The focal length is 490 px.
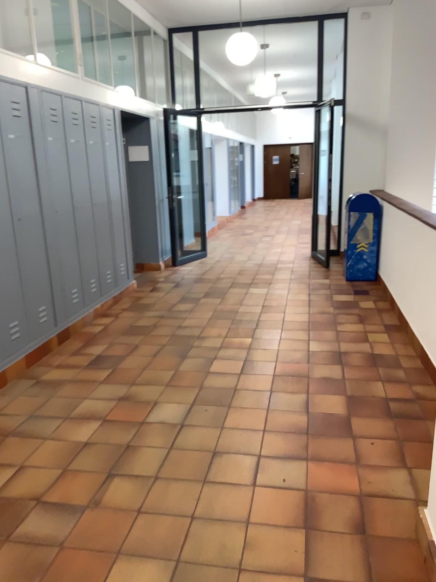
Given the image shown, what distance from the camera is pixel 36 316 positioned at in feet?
13.0

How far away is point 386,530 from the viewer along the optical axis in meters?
2.04

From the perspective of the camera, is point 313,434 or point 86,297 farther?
point 86,297

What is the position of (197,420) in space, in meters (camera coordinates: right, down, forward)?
(-0.12, 0.83, 2.96)

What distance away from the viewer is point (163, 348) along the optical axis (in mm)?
4145

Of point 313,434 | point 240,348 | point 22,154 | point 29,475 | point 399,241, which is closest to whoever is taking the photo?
point 29,475

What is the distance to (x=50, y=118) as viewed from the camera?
4082 mm

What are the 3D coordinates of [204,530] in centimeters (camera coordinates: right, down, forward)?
(-5, 104, 207)

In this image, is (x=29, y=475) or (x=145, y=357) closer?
(x=29, y=475)

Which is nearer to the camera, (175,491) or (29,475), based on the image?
(175,491)

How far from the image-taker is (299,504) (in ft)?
7.22

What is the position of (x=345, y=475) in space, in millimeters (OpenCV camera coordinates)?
(630, 936, 2395)

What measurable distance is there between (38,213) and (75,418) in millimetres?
1767

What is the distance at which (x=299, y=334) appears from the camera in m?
4.36

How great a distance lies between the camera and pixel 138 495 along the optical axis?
2293 mm

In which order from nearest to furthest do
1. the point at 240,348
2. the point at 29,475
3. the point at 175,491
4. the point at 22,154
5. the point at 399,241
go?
the point at 175,491 < the point at 29,475 < the point at 22,154 < the point at 240,348 < the point at 399,241

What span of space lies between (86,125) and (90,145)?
0.20 m

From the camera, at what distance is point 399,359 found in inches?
148

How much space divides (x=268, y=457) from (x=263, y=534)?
560mm

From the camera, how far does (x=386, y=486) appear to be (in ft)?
7.56

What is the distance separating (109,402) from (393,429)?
1773 millimetres

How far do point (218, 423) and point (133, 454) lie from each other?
55 centimetres

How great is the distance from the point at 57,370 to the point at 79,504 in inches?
65.0
